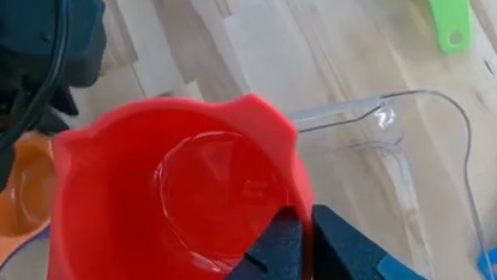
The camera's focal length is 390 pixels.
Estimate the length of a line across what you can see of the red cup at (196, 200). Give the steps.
Real size ≈ 7.3 cm
Endpoints: (54, 200), (312, 200)
Size in the image = 312 − 54 = 258 px
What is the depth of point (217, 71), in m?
0.369
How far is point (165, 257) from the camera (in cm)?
13.3
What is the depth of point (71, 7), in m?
0.229
